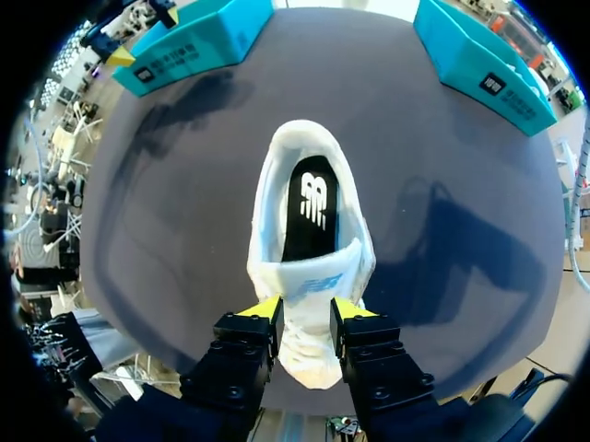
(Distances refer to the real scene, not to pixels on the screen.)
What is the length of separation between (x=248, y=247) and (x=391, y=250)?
18.5cm

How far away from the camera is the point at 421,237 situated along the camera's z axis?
0.229 metres

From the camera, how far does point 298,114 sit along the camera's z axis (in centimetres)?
25.2

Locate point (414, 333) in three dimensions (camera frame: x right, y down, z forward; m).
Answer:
(0.155, 0.156, 0.220)

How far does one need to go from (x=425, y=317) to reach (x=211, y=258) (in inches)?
12.56

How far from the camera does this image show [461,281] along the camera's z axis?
219mm

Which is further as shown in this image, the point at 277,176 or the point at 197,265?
the point at 197,265

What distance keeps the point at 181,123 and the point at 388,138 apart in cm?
36.2

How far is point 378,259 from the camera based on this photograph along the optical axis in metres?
0.232

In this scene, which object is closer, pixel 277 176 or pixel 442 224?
pixel 277 176

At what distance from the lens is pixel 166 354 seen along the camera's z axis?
247 mm

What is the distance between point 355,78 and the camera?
0.822 ft

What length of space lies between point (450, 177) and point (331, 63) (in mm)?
281

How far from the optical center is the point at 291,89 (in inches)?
10.09

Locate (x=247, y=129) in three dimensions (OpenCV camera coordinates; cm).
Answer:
(-9.1, -14.6, 25.7)

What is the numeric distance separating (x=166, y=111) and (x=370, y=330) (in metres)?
0.487

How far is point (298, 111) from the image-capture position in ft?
0.828

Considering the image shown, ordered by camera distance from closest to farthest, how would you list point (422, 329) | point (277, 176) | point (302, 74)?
point (277, 176) < point (422, 329) < point (302, 74)

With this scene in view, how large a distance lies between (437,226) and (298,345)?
23.0 centimetres

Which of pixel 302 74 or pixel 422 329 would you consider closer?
pixel 422 329

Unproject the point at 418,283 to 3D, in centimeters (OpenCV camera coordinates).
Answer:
(15.1, 7.7, 22.6)

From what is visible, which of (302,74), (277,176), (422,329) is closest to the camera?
(277,176)

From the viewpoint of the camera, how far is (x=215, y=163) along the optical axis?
0.257 metres
